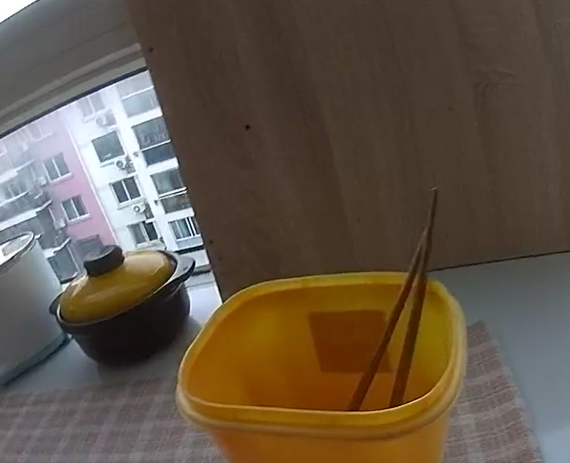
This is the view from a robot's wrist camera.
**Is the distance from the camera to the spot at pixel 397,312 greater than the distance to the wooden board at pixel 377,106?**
no

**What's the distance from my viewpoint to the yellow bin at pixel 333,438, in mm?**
172 millimeters

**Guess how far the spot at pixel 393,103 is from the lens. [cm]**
48.0 centimeters

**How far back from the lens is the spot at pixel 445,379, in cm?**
17.7 centimeters

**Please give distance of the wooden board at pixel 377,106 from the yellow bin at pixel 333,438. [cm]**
39.1 centimeters

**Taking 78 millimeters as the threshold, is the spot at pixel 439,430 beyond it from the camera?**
yes

